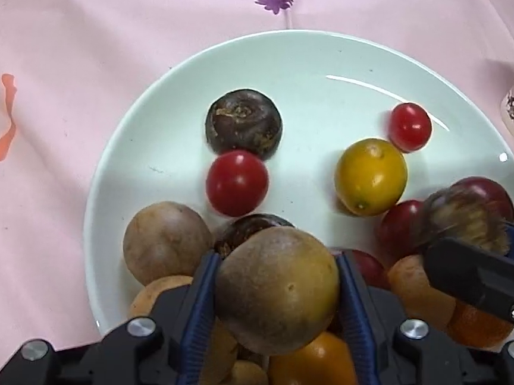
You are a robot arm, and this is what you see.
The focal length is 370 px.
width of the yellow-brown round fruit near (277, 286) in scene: 1.5 inches.
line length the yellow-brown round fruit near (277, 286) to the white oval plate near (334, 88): 6.4 inches.
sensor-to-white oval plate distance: 9.1 inches.
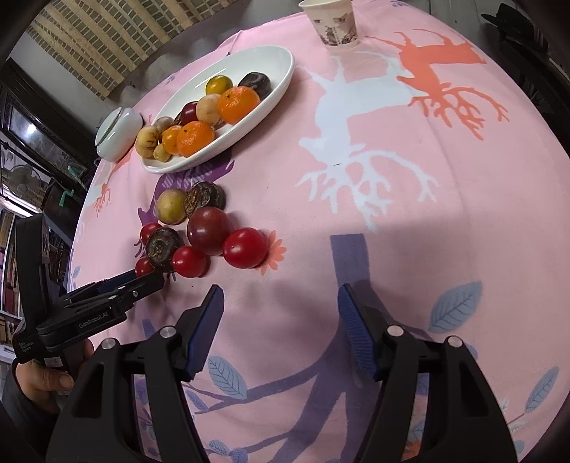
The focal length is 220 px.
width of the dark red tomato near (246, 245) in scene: 1.3 inches.
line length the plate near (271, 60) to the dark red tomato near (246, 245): 10.7 inches.
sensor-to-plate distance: 9.5 inches.
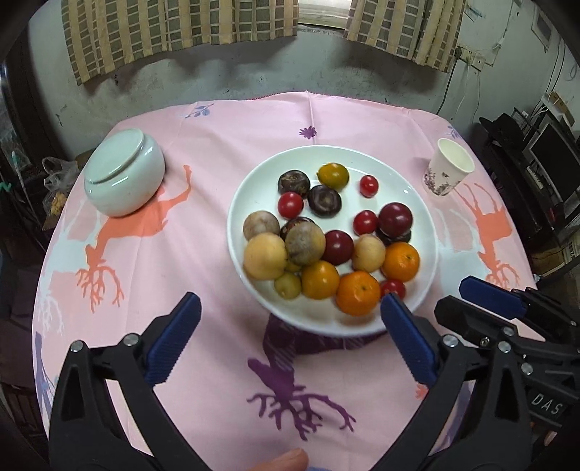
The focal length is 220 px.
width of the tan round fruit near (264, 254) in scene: 1.6 inches.
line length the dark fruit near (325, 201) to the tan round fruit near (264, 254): 4.2 inches.
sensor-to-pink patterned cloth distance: 8.6 inches.
